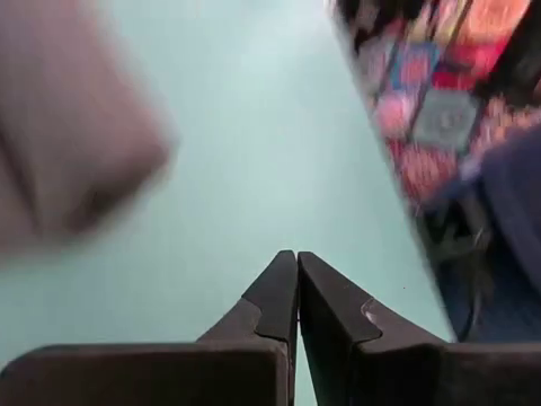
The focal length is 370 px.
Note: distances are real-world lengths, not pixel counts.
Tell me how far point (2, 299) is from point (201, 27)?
0.636 ft

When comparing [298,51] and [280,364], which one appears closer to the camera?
[280,364]

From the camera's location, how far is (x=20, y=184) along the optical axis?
127 mm

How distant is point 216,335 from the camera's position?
0.195ft

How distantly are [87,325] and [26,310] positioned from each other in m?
0.020

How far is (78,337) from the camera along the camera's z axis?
12.2 centimetres

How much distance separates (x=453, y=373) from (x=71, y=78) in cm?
17.2

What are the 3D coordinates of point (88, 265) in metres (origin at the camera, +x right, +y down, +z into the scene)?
(-0.068, 0.023, 0.134)

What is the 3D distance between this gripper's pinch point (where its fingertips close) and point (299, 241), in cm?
11.7

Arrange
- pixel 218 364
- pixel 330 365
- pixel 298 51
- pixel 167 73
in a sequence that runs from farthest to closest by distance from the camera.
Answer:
pixel 298 51 → pixel 167 73 → pixel 330 365 → pixel 218 364

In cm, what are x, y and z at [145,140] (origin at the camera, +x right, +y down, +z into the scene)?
(-5.8, -2.9, 16.9)

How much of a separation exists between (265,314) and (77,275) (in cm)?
9.3

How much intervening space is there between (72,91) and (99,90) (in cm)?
1.2

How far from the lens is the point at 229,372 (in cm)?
3.5

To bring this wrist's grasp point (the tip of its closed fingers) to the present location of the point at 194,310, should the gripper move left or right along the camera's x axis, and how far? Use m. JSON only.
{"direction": "left", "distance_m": 0.041}

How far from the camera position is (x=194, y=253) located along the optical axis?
0.555 feet

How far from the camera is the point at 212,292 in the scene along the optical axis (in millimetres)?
168

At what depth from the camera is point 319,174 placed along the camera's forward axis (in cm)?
27.0

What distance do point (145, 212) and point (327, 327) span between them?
111mm

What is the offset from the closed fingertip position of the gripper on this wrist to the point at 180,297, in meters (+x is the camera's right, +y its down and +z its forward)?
(-0.046, 0.020, 0.046)

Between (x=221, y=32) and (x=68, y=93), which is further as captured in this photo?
(x=221, y=32)

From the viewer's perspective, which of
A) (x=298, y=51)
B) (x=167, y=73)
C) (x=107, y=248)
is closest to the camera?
(x=107, y=248)

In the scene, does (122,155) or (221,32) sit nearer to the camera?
(122,155)

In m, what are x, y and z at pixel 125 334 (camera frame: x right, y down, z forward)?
(-0.054, 0.049, 0.134)

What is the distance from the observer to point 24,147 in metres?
0.131

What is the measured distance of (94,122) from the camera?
0.505ft

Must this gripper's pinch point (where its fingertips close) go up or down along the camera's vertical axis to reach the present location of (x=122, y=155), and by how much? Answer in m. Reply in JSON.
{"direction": "up", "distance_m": 0.041}
